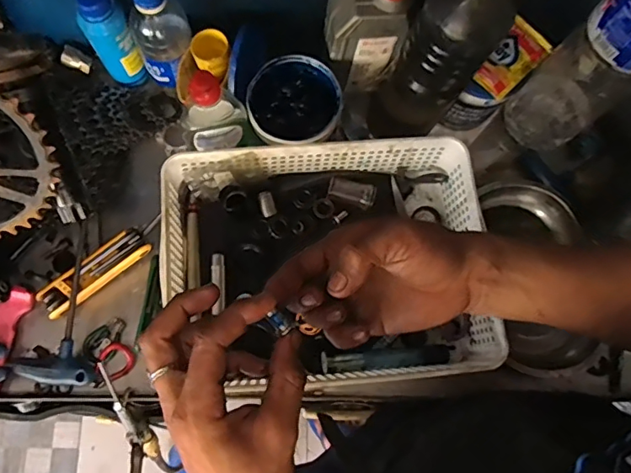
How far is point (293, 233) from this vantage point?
57.6 cm

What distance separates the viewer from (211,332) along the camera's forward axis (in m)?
0.288

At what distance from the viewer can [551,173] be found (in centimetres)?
62.7

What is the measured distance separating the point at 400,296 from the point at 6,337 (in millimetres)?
432

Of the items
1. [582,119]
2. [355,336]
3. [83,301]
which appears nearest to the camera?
[355,336]

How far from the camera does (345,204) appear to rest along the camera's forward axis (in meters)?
0.598

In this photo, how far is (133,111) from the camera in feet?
1.960

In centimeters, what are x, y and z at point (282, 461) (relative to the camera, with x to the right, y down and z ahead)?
(-1.9, 13.1, 29.0)

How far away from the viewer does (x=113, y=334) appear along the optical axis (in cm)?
53.7

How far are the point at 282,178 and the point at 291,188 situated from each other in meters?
0.015

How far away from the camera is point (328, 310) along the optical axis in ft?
1.188

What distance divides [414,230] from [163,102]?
42.1 centimetres

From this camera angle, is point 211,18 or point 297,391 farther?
point 211,18

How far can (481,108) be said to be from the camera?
1.929 ft

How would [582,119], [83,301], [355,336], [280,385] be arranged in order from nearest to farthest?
[280,385], [355,336], [83,301], [582,119]

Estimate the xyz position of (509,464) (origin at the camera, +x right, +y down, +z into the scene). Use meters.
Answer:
(0.118, 0.139, 0.314)

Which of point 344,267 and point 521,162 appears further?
point 521,162

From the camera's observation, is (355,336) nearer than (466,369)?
Yes

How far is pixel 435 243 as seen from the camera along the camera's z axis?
34.1 centimetres

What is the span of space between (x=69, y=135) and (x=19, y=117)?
0.933 ft

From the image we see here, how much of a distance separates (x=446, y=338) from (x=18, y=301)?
47.7 cm

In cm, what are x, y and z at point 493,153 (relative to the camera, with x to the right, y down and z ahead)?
(22.4, -10.5, 65.2)

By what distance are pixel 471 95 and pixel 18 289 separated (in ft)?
1.787
